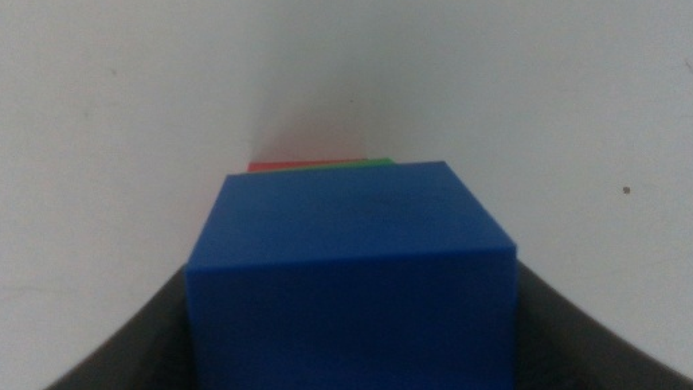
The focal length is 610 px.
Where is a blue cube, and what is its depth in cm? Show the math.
Position in the image: (351, 270)
Opposite edges: (186, 278), (516, 278)
Size in pixels = 516 - 186 = 330 px
True size ~ 5.5 cm
Depth = focal length * true size / size in pixels = 610 * 5.5 / 330 = 10.2 cm
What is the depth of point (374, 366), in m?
0.100
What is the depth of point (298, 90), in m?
0.248
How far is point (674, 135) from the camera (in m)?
0.272
